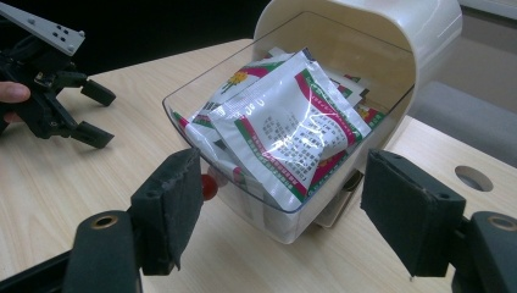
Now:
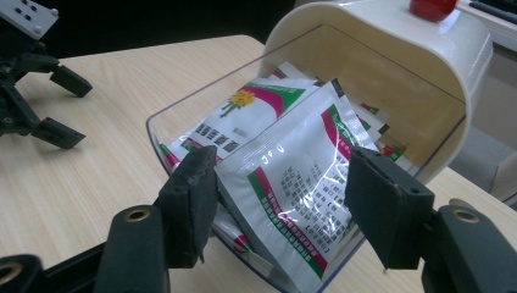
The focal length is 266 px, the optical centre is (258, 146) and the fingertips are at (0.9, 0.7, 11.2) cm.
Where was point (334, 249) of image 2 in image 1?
[310, 177]
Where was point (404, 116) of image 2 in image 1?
[386, 82]
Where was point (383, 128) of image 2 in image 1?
[363, 92]
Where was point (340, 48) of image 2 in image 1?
[325, 32]
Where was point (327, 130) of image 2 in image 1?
[301, 88]
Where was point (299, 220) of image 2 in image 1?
[280, 157]
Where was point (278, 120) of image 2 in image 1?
[257, 81]
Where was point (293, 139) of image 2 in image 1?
[271, 95]
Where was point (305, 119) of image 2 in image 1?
[280, 79]
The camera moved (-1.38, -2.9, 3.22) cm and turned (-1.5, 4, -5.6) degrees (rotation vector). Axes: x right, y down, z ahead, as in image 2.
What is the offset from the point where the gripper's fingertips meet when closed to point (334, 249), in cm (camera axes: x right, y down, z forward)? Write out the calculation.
Same point in image 1: (310, 177)
Lens distortion: small
Corrected for the turn = (310, 177) rotated by (1.5, -4, 5.6) degrees = (288, 174)
Shift in y = 174 - 249 = -75 px
Pixels from centre = 174 - 146 = 28 px
Depth = (focal length * move down - pixels from centre * move ahead) / shift = (266 * (-2.9) - 28 * 3.22) / (-75) = (-771.4 - 90.16) / (-75) = -861.56 / (-75) = 11.5 cm
Right of the camera = (x - centre x) * depth / focal length = (334 - 258) * 11.5 / 266 = 3.3 cm
Down from the camera = (y - centre y) * depth / focal length = (249 - 146) * 11.5 / 266 = 4.5 cm
From the fingertips = (right, down, depth) - fingertips = (3.3, 4.5, 11.5) - (0.9, 0.7, 11.2) = (2.4, 3.8, 0.3) cm
Is that point where the fingertips would close? no
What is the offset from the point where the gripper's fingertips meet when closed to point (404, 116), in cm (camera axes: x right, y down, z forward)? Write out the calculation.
Same point in image 1: (386, 82)
Lens distortion: small
Corrected for the turn = (386, 82) rotated by (1.5, -4, 5.6) degrees = (370, 88)
Shift in x = 370 - 404 = -34 px
Pixels from centre = 370 - 258 = 112 px
Depth = (focal length * move right - pixels from centre * move ahead) / shift = (266 * (-1.38) - 112 * 3.22) / (-34) = (-367.08 - 360.64) / (-34) = -727.72 / (-34) = 21.4 cm
Right of the camera: about 11.9 cm
Down from the camera: about -2.4 cm
From the fingertips = (right, down, depth) - fingertips = (11.9, -2.4, 21.4) - (0.9, 0.7, 11.2) = (11.0, -3.1, 10.2) cm
Is that point where the fingertips would close? no
